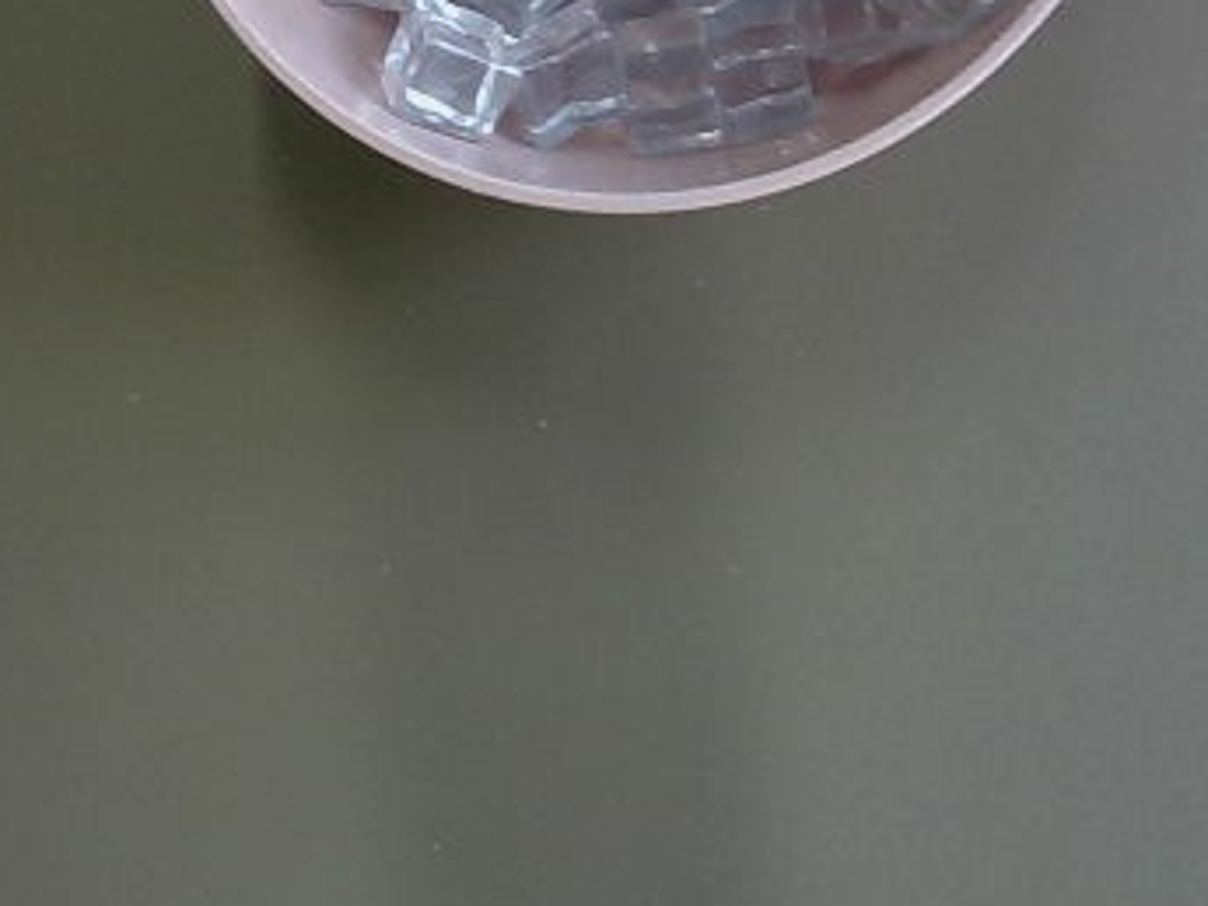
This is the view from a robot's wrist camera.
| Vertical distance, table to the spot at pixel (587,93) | 49 millimetres |
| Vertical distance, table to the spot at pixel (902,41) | 61 millimetres |
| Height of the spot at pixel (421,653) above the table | 0 millimetres |
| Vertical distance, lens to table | 394 millimetres |
